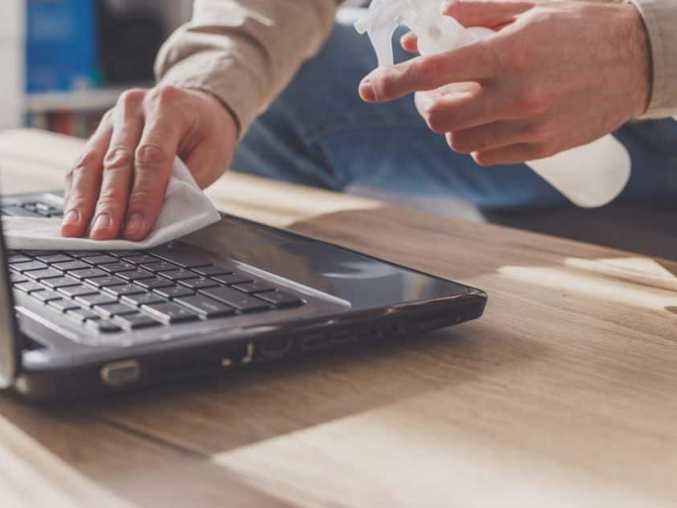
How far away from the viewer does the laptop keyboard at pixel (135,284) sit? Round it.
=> approx. 78 centimeters
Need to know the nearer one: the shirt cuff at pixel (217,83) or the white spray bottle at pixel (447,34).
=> the white spray bottle
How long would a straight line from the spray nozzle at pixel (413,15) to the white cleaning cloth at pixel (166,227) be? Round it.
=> approx. 20 centimeters
